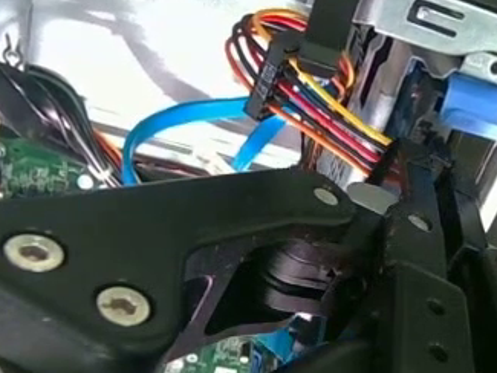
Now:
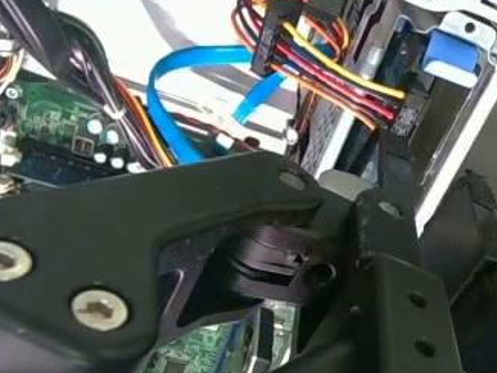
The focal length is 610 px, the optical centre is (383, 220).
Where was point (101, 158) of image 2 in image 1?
hidden
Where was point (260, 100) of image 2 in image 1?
[262, 144]
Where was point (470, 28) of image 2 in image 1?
[496, 68]
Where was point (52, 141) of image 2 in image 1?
[42, 199]
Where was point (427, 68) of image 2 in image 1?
[445, 119]
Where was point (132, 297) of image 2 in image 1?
on the gripper
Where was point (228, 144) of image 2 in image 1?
hidden
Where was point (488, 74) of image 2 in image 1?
out of view
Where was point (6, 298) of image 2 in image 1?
on the gripper
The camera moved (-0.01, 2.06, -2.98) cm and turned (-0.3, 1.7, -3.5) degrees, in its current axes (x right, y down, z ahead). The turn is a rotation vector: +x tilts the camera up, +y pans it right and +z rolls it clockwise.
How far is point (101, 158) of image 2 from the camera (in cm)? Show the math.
Same point in image 1: hidden, so can't triangulate
Estimated depth ~ 33.0 cm
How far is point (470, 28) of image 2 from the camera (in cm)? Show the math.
Same point in image 1: (496, 68)
Lens distortion: small
Corrected for the turn = (496, 68) rotated by (0.3, -1.7, 3.5) degrees = (487, 72)
Parallax in y = 72 - 28 = 44 px
Pixels from centre = 72 - 220 = -148 px
Depth = (focal length * move down - pixels from centre * move ahead) / parallax = (610 * 2.06 - (-148) * (-2.98)) / 44 = (1256.6 - 441.04) / 44 = 815.56 / 44 = 18.5 cm
